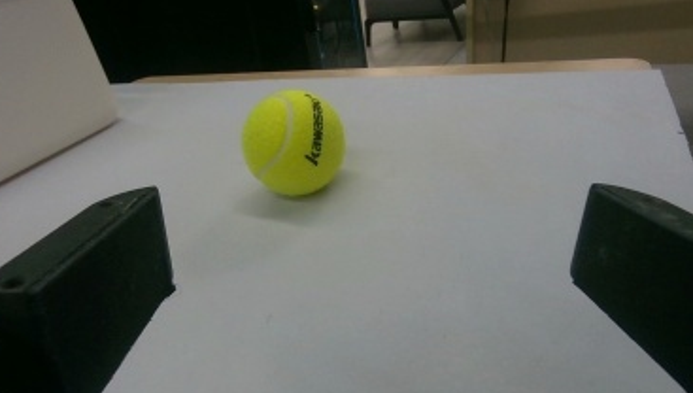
Find the ball. Give the pixel, then the depth in cm.
(293, 142), 23.7 centimeters
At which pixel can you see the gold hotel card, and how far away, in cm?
I can't see the gold hotel card here.
